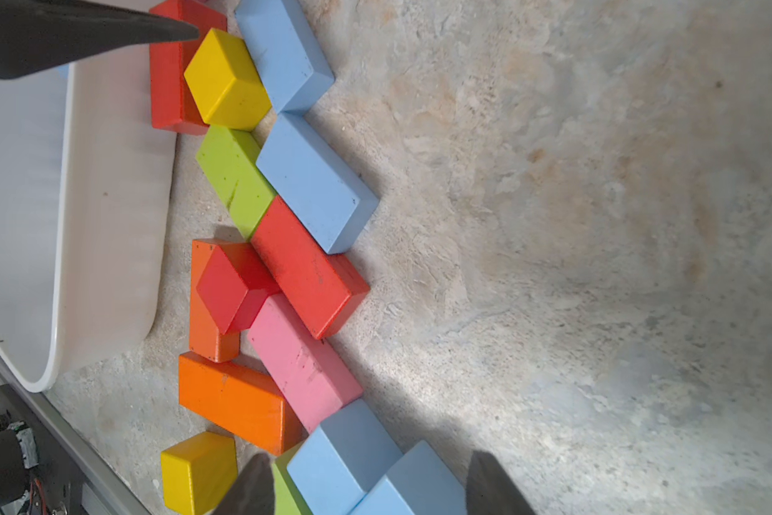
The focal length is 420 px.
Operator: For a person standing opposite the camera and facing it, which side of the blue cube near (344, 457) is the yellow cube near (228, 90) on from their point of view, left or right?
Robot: right
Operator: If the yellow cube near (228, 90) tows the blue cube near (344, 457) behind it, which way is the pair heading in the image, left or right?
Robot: left
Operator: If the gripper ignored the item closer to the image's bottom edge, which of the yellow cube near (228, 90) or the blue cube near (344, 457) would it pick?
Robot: the yellow cube
